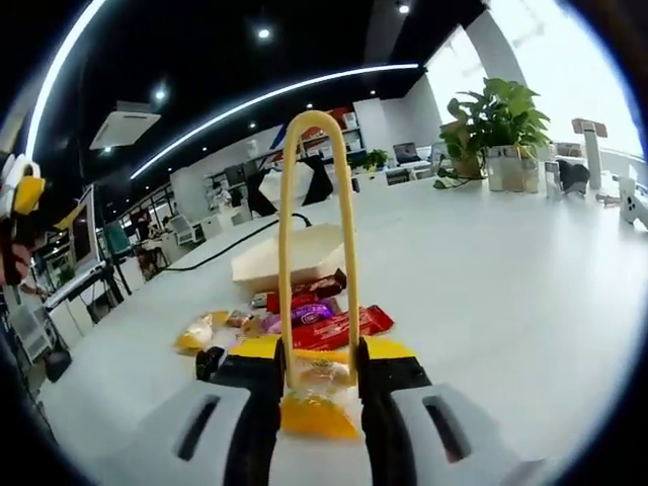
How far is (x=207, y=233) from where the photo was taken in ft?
10.14

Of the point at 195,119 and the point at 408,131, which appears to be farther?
the point at 408,131

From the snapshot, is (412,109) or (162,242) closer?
(162,242)

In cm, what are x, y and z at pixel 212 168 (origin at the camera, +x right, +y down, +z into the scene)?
(-291.0, -195.4, 492.6)

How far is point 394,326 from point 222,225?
3.39 meters

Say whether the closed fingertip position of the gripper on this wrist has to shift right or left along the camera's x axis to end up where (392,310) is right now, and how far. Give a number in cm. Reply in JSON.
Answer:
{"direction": "right", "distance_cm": 5.3}

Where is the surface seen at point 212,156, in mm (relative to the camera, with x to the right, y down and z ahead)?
(-2925, -2290, 4861)

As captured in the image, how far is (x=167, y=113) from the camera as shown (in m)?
2.40

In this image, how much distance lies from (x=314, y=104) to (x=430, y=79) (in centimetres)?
273.4

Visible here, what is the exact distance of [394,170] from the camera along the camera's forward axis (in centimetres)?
260.3

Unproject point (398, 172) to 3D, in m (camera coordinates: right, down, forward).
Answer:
(1.022, -0.918, 2.598)

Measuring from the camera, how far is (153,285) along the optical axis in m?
0.46

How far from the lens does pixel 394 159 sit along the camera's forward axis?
282.6cm

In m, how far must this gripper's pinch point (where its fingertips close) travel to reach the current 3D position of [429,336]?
0.07

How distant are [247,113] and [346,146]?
235.4 centimetres

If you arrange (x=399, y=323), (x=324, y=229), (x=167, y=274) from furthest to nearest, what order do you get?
(x=167, y=274)
(x=324, y=229)
(x=399, y=323)

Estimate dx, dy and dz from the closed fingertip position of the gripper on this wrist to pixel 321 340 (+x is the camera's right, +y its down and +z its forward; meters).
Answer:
(-0.011, 0.021, 0.024)

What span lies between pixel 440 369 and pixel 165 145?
5.02 metres

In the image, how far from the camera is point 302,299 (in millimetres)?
209

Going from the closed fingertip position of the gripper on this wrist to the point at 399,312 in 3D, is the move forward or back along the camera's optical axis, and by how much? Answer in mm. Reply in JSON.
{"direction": "forward", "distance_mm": 45}

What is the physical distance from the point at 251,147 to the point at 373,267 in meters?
5.22

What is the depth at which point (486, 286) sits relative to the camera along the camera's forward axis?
15.7 cm

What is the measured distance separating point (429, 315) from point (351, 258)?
0.393ft

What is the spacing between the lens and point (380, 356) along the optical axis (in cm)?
8.1

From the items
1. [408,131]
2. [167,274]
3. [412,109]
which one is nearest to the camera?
[167,274]

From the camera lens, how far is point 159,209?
15.201 ft
